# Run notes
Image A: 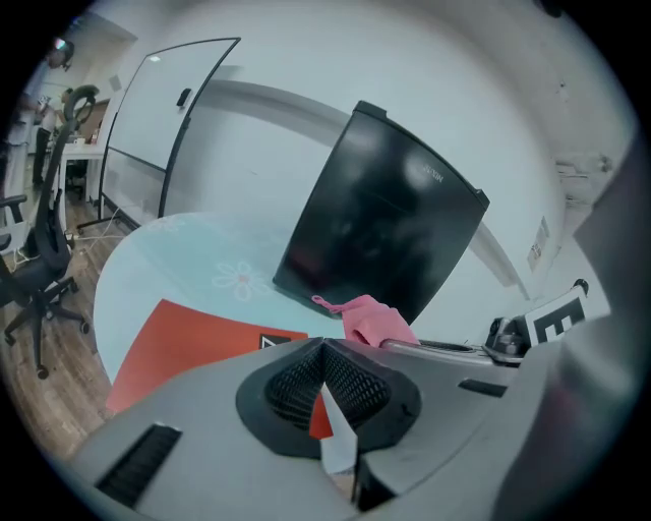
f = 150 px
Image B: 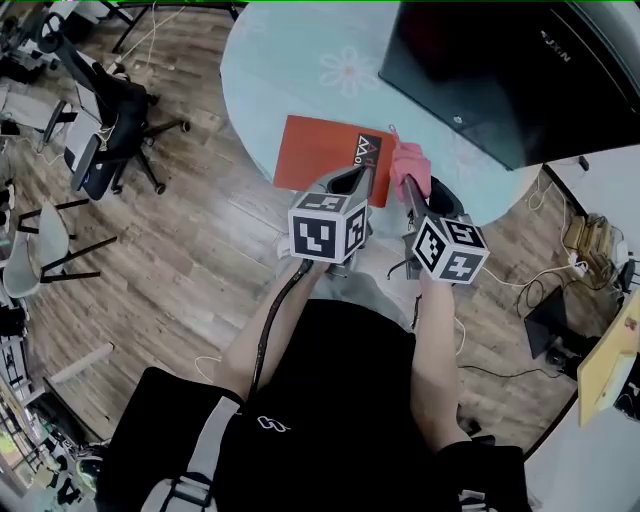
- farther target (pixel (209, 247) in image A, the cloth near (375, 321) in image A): pixel (209, 247) in image A
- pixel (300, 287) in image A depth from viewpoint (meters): 0.355
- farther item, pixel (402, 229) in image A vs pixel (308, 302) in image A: pixel (308, 302) in image A
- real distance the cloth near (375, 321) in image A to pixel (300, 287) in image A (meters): 0.236
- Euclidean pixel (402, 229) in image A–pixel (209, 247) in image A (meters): 0.503
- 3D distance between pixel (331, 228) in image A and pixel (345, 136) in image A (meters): 0.186
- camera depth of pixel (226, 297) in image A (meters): 0.276
